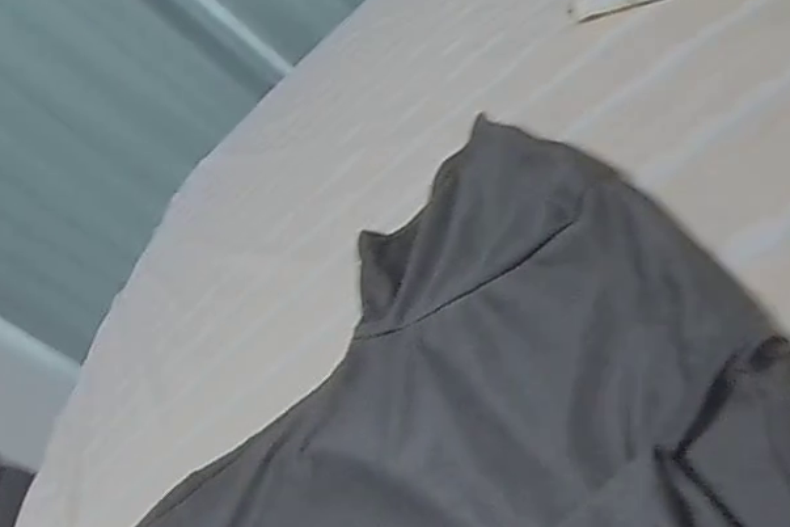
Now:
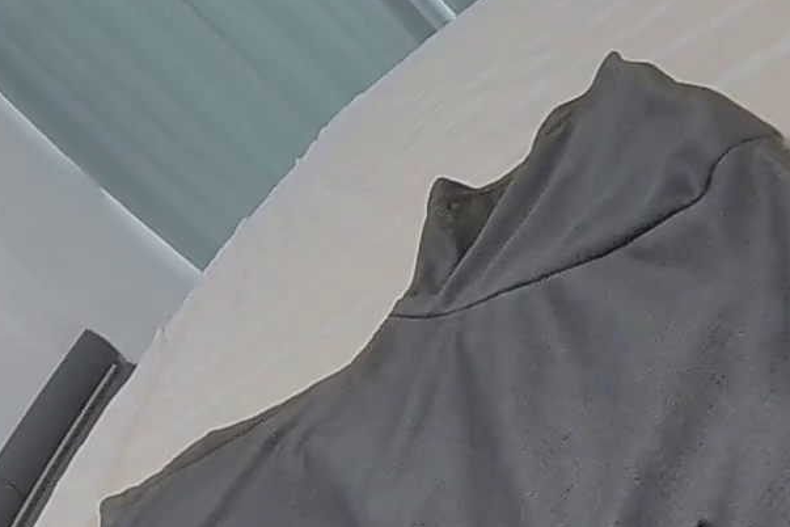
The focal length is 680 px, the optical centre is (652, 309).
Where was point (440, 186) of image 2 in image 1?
[364, 237]
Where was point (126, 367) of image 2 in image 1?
[16, 468]
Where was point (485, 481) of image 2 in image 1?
[476, 421]
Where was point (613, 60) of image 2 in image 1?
[483, 122]
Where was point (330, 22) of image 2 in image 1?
[163, 89]
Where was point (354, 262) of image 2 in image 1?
[281, 312]
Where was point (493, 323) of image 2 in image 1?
[446, 326]
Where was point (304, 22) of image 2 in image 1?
[137, 92]
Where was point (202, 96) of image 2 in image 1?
[41, 181]
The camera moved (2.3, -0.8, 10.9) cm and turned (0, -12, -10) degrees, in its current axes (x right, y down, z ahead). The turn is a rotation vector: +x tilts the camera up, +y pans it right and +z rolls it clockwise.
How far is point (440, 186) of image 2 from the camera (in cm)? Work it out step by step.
In image 1: (364, 237)
Lens distortion: too large to triangulate
Depth by eye ≈ 32.2 cm
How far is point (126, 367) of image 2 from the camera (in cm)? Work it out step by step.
In image 1: (16, 468)
Lens distortion: too large to triangulate
Depth by eye ≈ 198.0 cm
